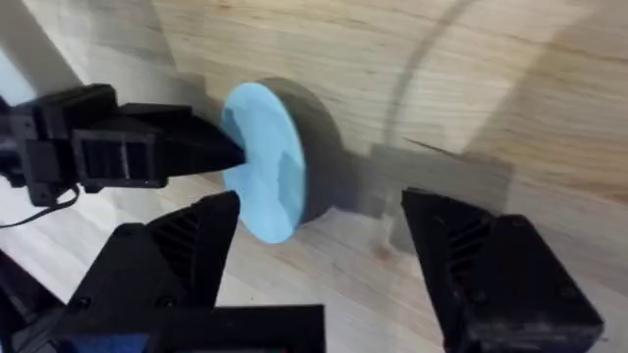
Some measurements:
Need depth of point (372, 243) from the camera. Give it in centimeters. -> Depth: 25.4 centimeters.
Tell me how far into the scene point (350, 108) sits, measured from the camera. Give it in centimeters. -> The depth is 23.2 centimeters.
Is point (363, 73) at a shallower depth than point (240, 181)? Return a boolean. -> True
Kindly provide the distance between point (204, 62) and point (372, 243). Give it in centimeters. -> ~19.1 centimeters
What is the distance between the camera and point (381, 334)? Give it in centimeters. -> Around 27.4 centimeters.
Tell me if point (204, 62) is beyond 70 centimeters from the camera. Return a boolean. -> False
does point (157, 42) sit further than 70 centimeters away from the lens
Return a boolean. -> False
